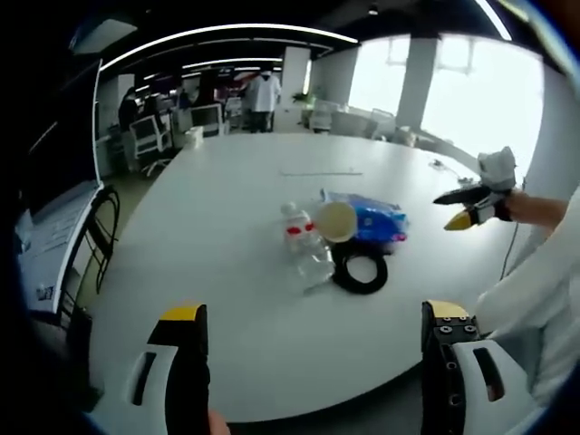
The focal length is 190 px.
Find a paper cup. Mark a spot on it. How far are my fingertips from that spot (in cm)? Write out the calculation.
Where the fingertips would meet: at (305, 298), depth: about 12.4 cm
Paper cup: at (335, 221), depth: about 31.8 cm
Forward = object depth - fingertip depth = 31.8 - 12.4 = 19.4 cm
Right of the fingertips: about 4.7 cm
Down from the fingertips: about -5.5 cm
Total distance = sqrt(forward^2 + right^2 + down^2) = sqrt(19.4^2 + 4.7^2 + (-5.5)^2) = 20.7 cm
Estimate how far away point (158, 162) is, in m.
2.129
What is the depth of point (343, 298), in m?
0.274
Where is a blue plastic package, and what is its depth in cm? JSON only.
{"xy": [381, 221], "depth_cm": 38.4}
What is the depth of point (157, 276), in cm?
24.5
